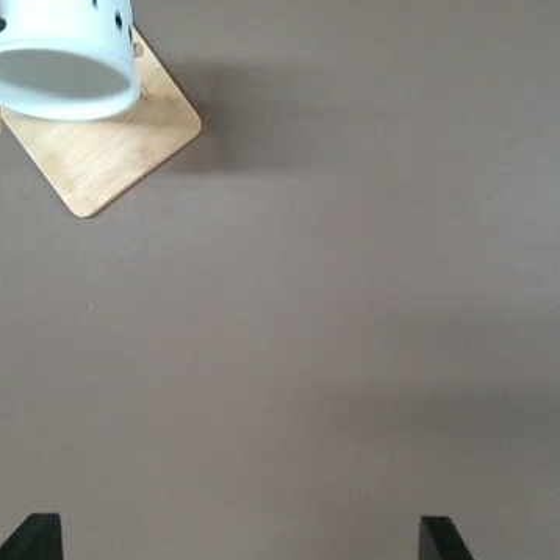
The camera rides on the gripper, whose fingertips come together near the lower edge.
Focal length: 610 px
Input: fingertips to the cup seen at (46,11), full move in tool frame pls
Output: left: 109 millimeters, up: 206 millimeters, forward: 161 millimeters
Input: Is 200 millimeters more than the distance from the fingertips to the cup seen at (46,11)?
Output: nope
